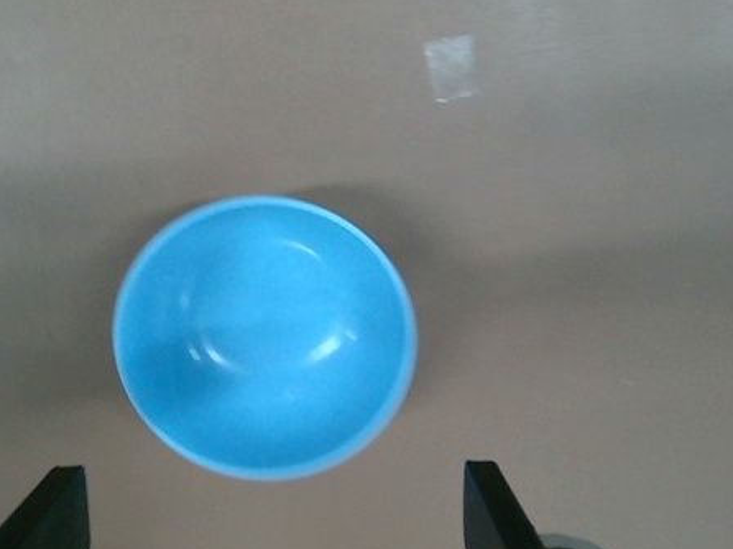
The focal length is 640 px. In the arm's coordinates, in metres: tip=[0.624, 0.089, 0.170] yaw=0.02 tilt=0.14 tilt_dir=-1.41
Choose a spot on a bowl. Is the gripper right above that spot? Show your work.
Bowl: pixel (265, 322)
Going straight down, the gripper lands at: (292, 284)
Error right in the picture ~ -0.015 m
Error up in the picture ~ -0.022 m
Picture right, in the arm's axes = (cos(yaw), sin(yaw)) = (cos(0.02), sin(0.02)) = (1.000, 0.020)
Picture up, in the arm's axes = (-sin(yaw), cos(yaw)) = (-0.020, 1.000)
Move = error right * picture right + error up * picture up = -0.015 * (1.000, 0.020) + (-0.022) * (-0.020, 1.000) = (-0.015, -0.022) m
New position = tip + move = (0.624, 0.089) + (-0.015, -0.022) = (0.609, 0.067) m
Distance to move = sqrt((-0.015)**2 + (-0.022)**2) = 0.027 m
Lined up (within 0.02 m)? 0.027 >= 0.02, so no
